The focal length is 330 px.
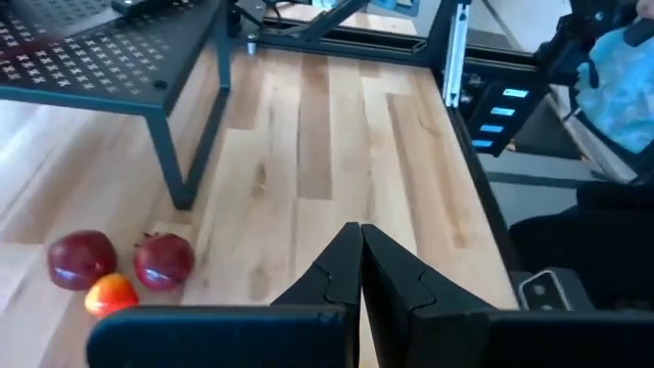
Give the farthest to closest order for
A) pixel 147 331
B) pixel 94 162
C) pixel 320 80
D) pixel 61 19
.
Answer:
pixel 320 80 → pixel 94 162 → pixel 61 19 → pixel 147 331

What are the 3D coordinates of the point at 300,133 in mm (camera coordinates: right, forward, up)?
(-37, 430, 69)

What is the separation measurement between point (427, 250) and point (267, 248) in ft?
0.542

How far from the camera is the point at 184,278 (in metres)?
0.270

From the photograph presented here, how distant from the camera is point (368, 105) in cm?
48.9

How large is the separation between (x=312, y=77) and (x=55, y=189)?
355mm

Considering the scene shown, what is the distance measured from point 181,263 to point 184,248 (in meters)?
0.012

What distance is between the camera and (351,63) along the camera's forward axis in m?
0.554

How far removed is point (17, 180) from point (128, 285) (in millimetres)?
184

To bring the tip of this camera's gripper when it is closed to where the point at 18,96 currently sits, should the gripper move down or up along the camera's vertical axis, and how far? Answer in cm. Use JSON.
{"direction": "up", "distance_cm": 8.0}

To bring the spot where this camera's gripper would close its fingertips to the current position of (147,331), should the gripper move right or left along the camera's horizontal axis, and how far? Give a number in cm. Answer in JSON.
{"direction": "left", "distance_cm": 2.9}

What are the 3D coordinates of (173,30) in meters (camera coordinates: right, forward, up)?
(-0.138, 0.291, 0.139)

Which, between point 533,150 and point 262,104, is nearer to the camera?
point 262,104

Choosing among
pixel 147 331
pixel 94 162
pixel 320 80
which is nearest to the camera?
pixel 147 331

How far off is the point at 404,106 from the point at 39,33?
41.9 cm

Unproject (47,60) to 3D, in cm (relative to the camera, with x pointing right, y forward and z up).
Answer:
(-20.8, 24.2, 9.3)

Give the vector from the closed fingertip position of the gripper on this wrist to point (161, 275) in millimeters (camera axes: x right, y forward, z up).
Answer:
(-141, 149, -51)

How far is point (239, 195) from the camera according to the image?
14.00 inches

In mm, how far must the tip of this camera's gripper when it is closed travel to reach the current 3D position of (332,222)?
243

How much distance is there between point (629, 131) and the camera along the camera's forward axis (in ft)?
5.697

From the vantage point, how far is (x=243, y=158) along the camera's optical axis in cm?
38.9

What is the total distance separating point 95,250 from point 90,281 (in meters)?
0.023

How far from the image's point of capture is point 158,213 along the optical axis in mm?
328

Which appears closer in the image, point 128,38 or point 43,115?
point 128,38

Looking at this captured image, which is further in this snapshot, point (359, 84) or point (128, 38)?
point (359, 84)

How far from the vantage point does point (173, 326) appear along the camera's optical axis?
0.035 metres

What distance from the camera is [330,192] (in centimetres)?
37.6
